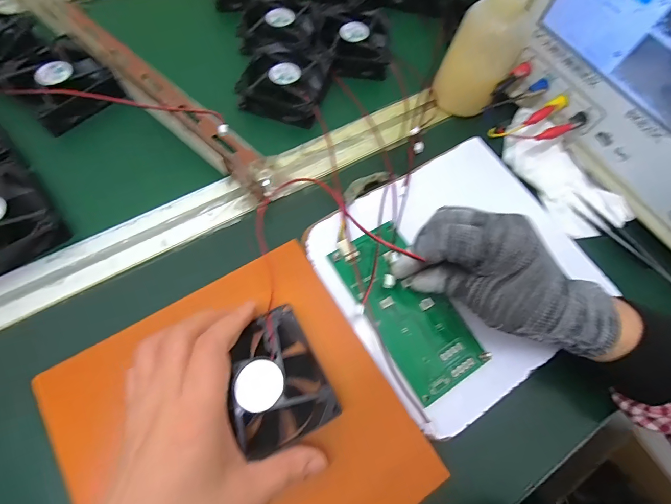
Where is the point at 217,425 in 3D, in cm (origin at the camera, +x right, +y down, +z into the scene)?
(-6.4, 9.4, 19.3)

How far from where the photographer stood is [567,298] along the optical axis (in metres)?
0.23

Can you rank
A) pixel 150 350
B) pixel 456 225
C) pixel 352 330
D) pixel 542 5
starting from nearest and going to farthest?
pixel 150 350, pixel 456 225, pixel 352 330, pixel 542 5

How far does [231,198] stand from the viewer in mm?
324

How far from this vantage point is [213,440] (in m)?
0.19

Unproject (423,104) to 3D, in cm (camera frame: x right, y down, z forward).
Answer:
(9.5, -15.9, 38.4)

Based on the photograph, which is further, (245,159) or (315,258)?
(245,159)

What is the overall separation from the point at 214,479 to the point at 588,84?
0.42 m

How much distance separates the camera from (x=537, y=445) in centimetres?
28.4

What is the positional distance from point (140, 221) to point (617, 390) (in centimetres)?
40.8

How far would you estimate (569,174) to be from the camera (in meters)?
0.35

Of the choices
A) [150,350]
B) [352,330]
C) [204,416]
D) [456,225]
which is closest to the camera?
[204,416]

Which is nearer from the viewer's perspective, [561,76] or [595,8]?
[595,8]

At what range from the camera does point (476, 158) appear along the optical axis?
0.35m

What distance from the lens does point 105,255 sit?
0.960 feet

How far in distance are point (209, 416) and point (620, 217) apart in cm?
38.3

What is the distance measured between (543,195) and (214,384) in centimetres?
33.4

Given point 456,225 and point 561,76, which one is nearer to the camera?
point 456,225

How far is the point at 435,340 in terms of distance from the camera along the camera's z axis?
27.5 cm

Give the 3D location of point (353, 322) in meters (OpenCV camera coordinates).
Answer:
(0.013, 0.054, 0.273)

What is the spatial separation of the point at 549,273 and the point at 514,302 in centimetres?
2.9

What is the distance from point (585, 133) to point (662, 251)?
0.13 metres

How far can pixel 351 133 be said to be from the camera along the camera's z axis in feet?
1.20
